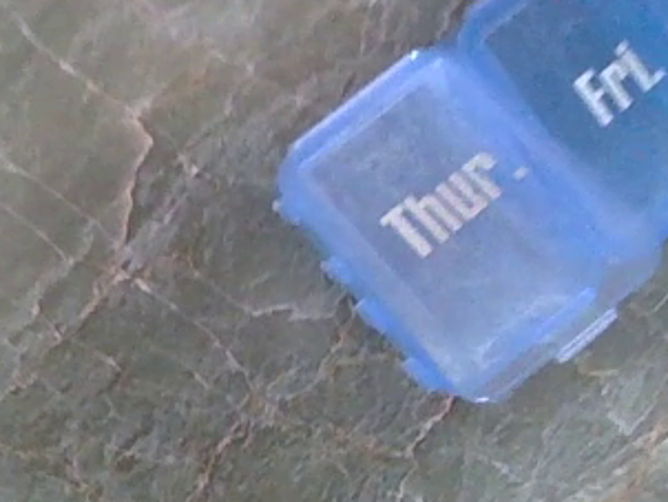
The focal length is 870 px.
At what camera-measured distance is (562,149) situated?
0.11m

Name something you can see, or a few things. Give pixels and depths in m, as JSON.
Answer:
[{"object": "blue pill box", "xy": [543, 202], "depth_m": 0.115}]

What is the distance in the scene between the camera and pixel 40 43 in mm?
123

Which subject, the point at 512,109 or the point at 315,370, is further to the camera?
the point at 315,370

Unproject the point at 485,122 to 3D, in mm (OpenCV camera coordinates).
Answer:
(19, -16, 113)

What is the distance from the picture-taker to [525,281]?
11.5 centimetres

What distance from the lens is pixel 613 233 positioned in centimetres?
11.7

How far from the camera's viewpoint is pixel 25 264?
0.409ft

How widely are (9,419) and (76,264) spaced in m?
0.03

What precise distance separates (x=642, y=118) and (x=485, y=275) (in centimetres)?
2.9

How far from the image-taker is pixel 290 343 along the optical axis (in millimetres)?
132

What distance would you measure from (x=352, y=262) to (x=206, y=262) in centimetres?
2.6

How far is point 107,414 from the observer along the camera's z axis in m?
0.13

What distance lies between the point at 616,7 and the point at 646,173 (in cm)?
2.2

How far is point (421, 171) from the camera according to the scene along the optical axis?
0.370 ft

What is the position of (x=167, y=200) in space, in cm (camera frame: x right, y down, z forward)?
(-2.5, -0.8, 12.8)
